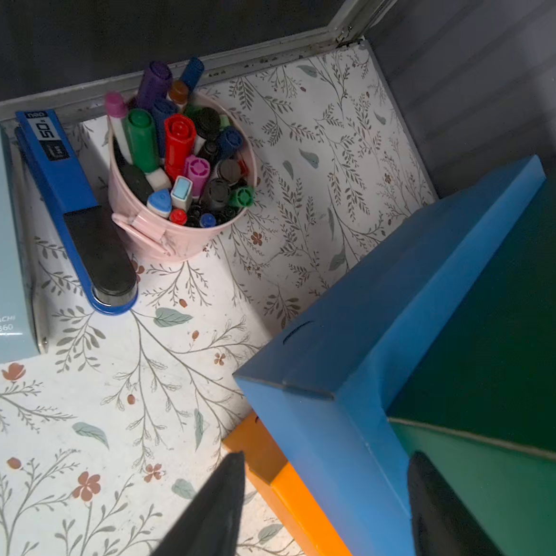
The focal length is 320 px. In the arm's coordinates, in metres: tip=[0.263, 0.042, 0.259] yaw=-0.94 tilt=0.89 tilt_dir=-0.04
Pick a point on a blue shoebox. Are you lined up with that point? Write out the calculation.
Blue shoebox: at (324, 378)
Spot straight below the gripper: (158, 390)
Gap right in the image ≈ 0.020 m
Gap up in the image ≈ 0.022 m
Image right, in the arm's axes = (cos(yaw), sin(yaw)) = (cos(-0.94), sin(-0.94)) = (0.590, -0.808)
Image up, in the arm's axes = (-sin(yaw), cos(yaw)) = (0.808, 0.590)
Move = gap right × image right + gap up × image up = 0.020 × (0.590, -0.808) + 0.022 × (0.808, 0.590) = (0.030, -0.003) m
Goal = tip + move = (0.263, 0.042) + (0.030, -0.003) = (0.293, 0.039) m
Distance to move = √(0.030² + (-0.003)²) = 0.030 m
Lined up (within 0.02 m)? 0.030 ≥ 0.02, so no
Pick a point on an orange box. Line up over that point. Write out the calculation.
Orange box: at (273, 478)
Spot straight below the gripper: (158, 390)
Gap right in the image ≈ 0.056 m
Gap up in the image ≈ -0.049 m
Image right, in the arm's axes = (cos(yaw), sin(yaw)) = (cos(-0.94), sin(-0.94)) = (0.590, -0.808)
Image up, in the arm's axes = (-sin(yaw), cos(yaw)) = (0.808, 0.590)
Move = gap right × image right + gap up × image up = 0.056 × (0.590, -0.808) + (-0.049) × (0.808, 0.590) = (-0.007, -0.074) m
Goal = tip + move = (0.263, 0.042) + (-0.007, -0.074) = (0.256, -0.032) m
Distance to move = √((-0.007)² + (-0.074)²) = 0.074 m
Lined up before the move (within 0.02 m)? 0.074 ≥ 0.02, so no
